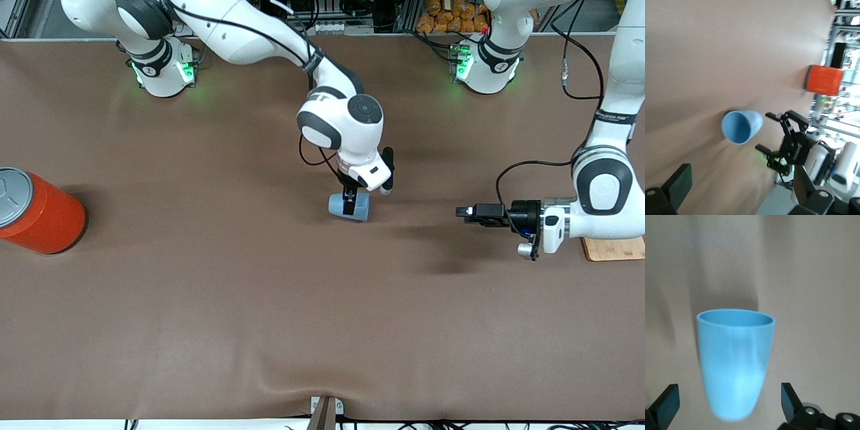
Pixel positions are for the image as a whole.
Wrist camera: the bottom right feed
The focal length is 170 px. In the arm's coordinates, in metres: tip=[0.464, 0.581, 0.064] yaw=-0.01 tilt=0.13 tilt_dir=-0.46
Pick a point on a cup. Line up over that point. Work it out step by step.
Cup: at (734, 358)
Going straight down, the gripper lands at: (729, 378)
Gap right in the picture: about 0.005 m
Gap up in the picture: about 0.022 m
Picture right, in the arm's axes = (cos(yaw), sin(yaw)) = (cos(-0.01), sin(-0.01)) = (1.000, -0.010)
Picture up, in the arm's axes = (-sin(yaw), cos(yaw)) = (0.010, 1.000)
Move = gap right * picture right + gap up * picture up = 0.005 * (1.000, -0.010) + 0.022 * (0.010, 1.000) = (0.005, 0.022) m
Target = tip + move = (0.464, 0.581) + (0.005, 0.022) = (0.469, 0.603) m
Length of the move = sqrt(0.005^2 + 0.022^2) = 0.023 m
Lined up already (within 0.02 m)? 0.023 >= 0.02, so no
